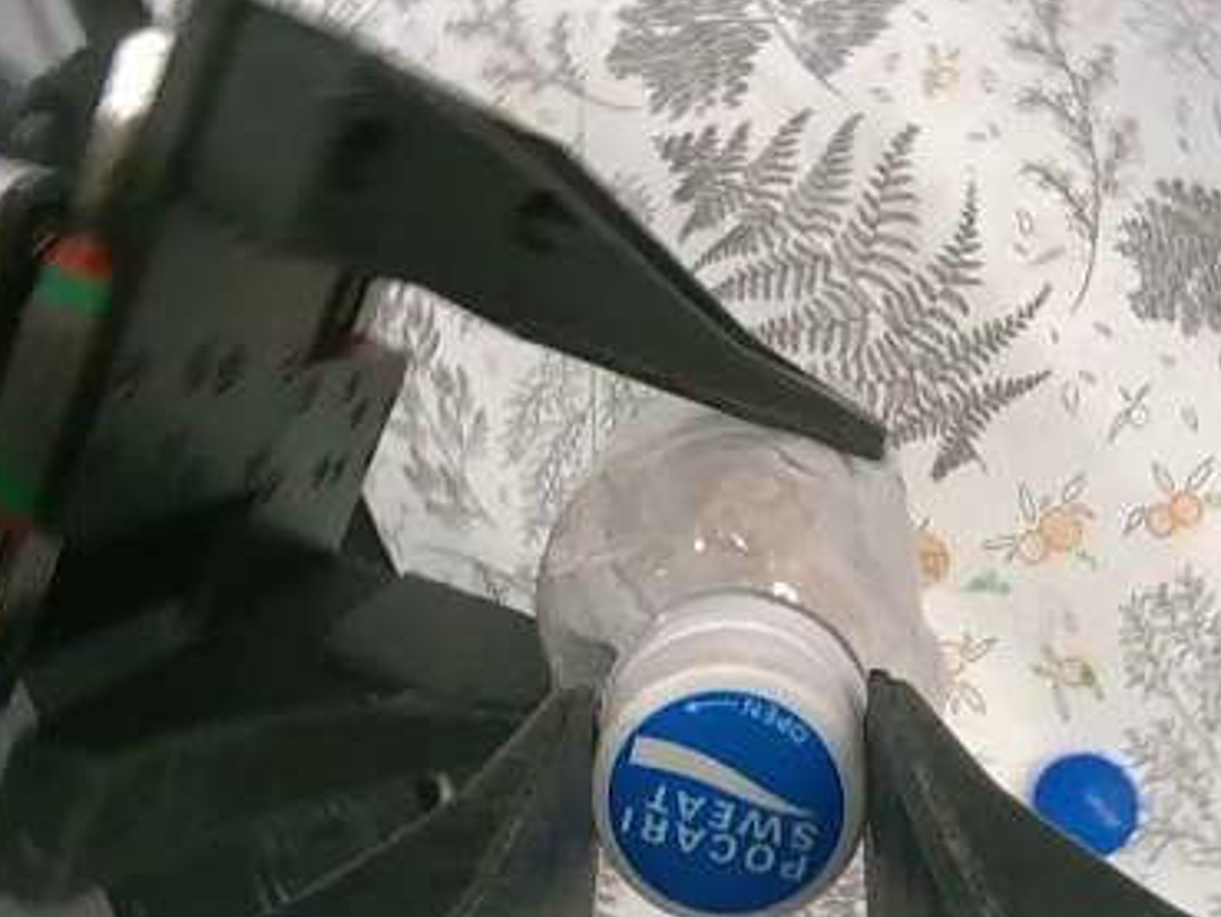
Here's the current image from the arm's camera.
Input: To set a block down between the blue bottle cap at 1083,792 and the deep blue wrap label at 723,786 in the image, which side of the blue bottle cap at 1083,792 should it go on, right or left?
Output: Left.
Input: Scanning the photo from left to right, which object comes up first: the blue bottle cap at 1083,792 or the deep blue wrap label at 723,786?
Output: The deep blue wrap label.
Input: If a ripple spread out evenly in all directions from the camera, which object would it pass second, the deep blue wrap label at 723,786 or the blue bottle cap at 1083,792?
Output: The blue bottle cap.
